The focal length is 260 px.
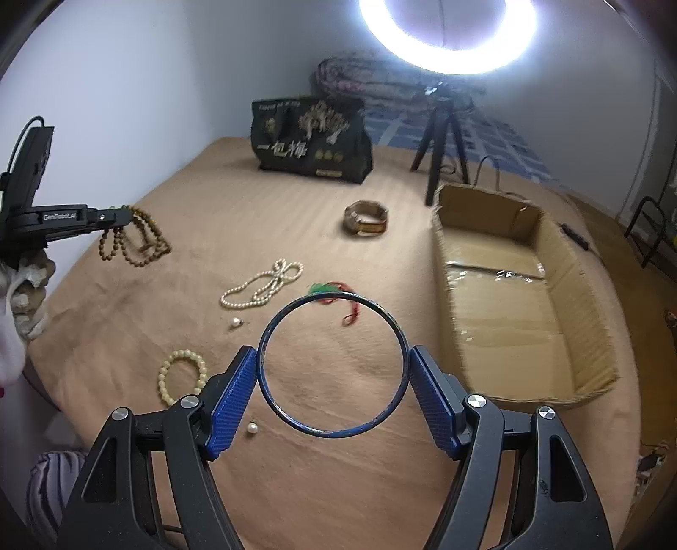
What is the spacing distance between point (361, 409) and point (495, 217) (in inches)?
11.43

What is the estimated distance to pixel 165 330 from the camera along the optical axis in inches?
9.36

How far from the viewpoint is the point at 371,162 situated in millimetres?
439

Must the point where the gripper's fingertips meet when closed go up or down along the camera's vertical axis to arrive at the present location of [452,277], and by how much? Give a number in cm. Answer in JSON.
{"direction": "up", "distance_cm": 4.1}

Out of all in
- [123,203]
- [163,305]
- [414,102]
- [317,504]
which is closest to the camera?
[317,504]

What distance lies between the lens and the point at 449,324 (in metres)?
0.171

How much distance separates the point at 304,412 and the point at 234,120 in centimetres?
82.7

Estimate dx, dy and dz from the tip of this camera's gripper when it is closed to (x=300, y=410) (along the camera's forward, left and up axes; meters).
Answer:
(0.055, 0.027, -0.064)

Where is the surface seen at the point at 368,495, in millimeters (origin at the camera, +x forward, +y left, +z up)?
(137, -25, -151)

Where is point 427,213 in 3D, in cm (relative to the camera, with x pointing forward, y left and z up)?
(35.5, -13.8, 9.9)

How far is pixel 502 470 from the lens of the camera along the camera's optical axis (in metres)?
0.131

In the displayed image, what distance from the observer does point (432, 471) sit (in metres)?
0.143

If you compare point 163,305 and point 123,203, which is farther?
point 123,203

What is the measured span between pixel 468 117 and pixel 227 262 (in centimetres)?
127.3

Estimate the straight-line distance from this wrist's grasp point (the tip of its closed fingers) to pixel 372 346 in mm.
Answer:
98

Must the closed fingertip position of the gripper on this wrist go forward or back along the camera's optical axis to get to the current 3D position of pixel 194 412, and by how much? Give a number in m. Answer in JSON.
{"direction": "back", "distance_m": 0.065}

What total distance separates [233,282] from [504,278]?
310 millimetres

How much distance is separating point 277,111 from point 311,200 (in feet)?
0.652

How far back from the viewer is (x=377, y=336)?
0.226m

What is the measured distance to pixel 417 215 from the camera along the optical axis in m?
0.351

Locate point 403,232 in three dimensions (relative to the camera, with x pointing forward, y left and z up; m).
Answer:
(0.324, -0.090, 0.062)

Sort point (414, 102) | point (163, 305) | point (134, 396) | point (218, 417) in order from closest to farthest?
point (218, 417) < point (134, 396) < point (163, 305) < point (414, 102)

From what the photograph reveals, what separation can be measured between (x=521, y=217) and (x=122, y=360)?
1.723ft

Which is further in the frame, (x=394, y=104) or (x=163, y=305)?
(x=394, y=104)

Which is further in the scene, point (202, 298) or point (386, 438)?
point (202, 298)

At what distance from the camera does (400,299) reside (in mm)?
251

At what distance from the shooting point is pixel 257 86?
2.234 feet
